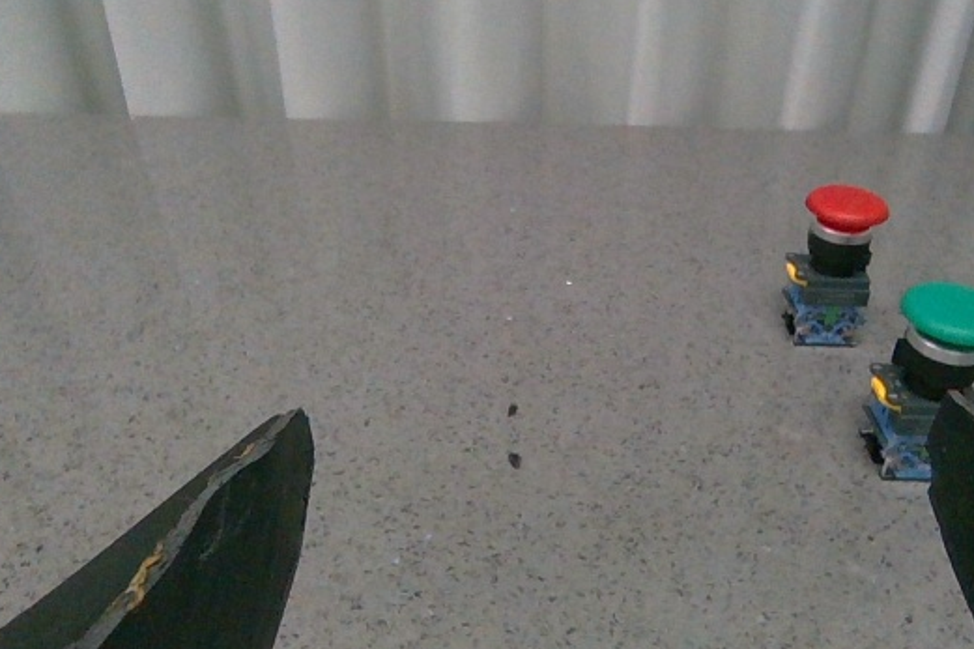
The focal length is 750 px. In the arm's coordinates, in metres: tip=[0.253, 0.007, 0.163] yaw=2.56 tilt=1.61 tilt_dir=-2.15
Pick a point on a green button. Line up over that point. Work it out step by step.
Green button: at (943, 374)
Where the gripper would land: below the image
Offset right in the image ≈ 0.143 m
Offset up in the image ≈ 0.145 m
Image right, in the arm's axes = (cos(yaw), sin(yaw)) = (cos(2.56), sin(2.56)) = (-0.836, 0.549)
Image up, in the arm's axes = (-sin(yaw), cos(yaw)) = (-0.549, -0.836)
Move = offset right × image right + offset up × image up = 0.143 × (-0.836, 0.549) + 0.145 × (-0.549, -0.836) = (-0.199, -0.043) m
Goal = tip + move = (0.253, 0.007) + (-0.199, -0.043) = (0.054, -0.036) m
Length of the move = √((-0.199)² + (-0.043)²) = 0.204 m
Lined up to begin with (within 0.02 m)? 0.204 ≥ 0.02, so no
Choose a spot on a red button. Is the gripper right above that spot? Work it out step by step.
Red button: at (840, 262)
Where the gripper would land: below the image
Offset right in the image ≈ 0.140 m
Offset up in the image ≈ 0.242 m
Image right, in the arm's axes = (cos(yaw), sin(yaw)) = (cos(2.56), sin(2.56)) = (-0.836, 0.549)
Image up, in the arm's axes = (-sin(yaw), cos(yaw)) = (-0.549, -0.836)
Move = offset right × image right + offset up × image up = 0.140 × (-0.836, 0.549) + 0.242 × (-0.549, -0.836) = (-0.250, -0.125) m
Goal = tip + move = (0.253, 0.007) + (-0.250, -0.125) = (0.003, -0.118) m
Length of the move = √((-0.250)² + (-0.125)²) = 0.280 m
Lined up (within 0.02 m)? 0.280 ≥ 0.02, so no
